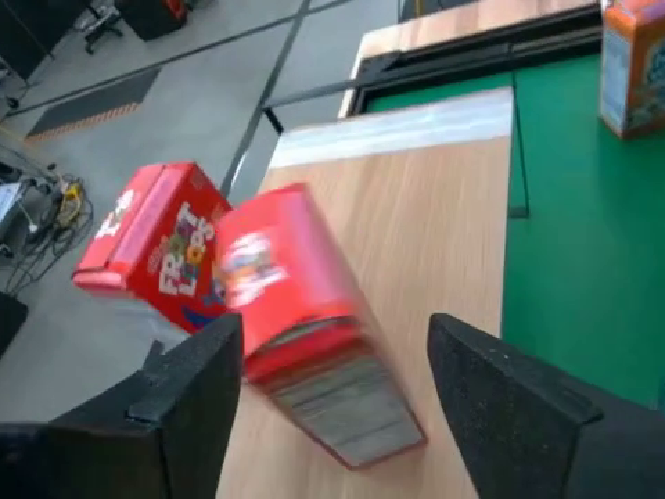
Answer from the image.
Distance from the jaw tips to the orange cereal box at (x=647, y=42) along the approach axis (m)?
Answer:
0.285 m
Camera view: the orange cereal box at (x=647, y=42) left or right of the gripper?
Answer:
right
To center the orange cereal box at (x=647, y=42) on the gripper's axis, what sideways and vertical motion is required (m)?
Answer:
right: 0.262 m, up: 0.092 m
